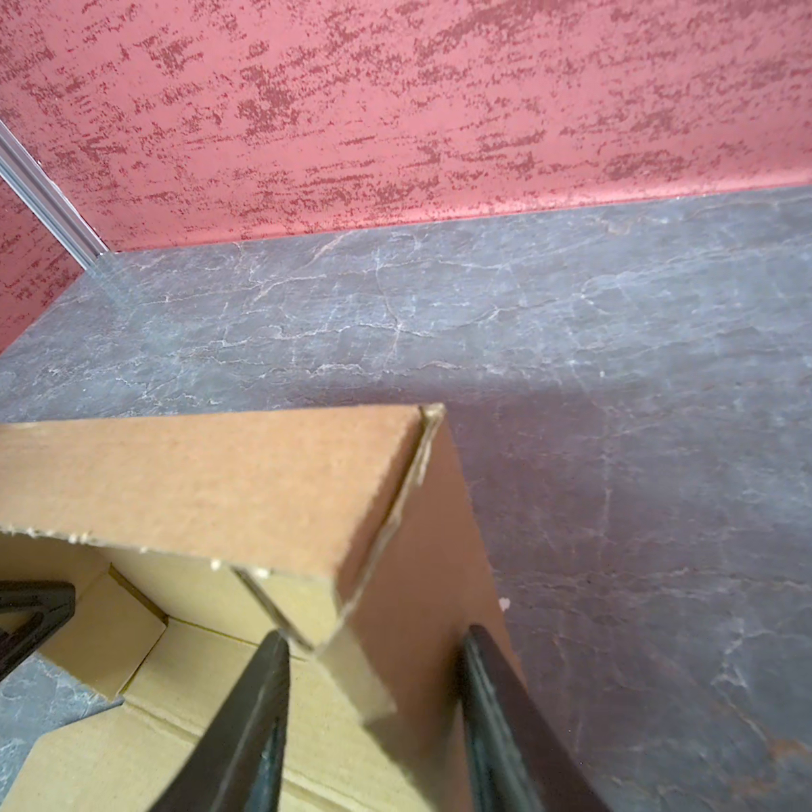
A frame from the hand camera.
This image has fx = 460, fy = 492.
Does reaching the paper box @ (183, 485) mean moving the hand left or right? left
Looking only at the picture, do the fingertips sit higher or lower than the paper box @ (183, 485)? lower
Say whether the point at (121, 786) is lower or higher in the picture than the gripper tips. lower
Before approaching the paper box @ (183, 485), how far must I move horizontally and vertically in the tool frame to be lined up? left: 0.038 m and up: 0.028 m
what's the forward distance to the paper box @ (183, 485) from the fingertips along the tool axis 0.017 m
